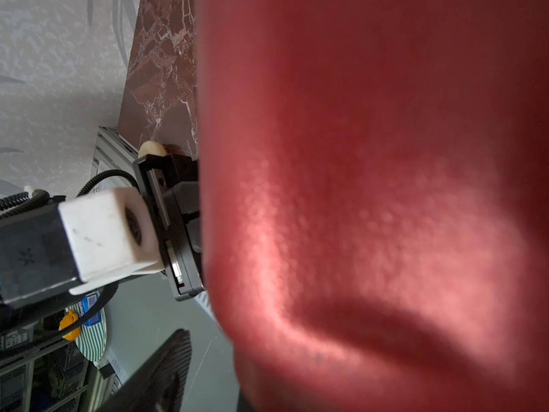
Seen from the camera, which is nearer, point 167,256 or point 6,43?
point 167,256

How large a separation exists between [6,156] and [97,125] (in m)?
0.164

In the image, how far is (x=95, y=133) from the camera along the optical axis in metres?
0.544

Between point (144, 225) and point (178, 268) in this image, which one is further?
point (178, 268)

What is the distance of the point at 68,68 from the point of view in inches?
17.93

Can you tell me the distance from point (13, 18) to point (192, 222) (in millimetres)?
519

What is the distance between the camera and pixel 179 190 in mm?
156

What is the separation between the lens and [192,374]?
429mm

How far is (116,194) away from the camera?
9.1 cm

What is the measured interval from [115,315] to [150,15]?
1.999 feet

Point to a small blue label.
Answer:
(95,319)

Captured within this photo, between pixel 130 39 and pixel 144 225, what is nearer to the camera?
pixel 144 225

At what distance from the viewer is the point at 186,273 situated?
6.25 inches

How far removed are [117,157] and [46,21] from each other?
9.15 inches

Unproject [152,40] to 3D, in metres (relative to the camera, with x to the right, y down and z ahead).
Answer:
(-0.219, -0.278, 0.419)

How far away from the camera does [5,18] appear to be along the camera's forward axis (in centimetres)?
37.3

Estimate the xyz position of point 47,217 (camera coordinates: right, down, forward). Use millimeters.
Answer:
(-81, 4, 83)

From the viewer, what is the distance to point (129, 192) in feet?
0.335
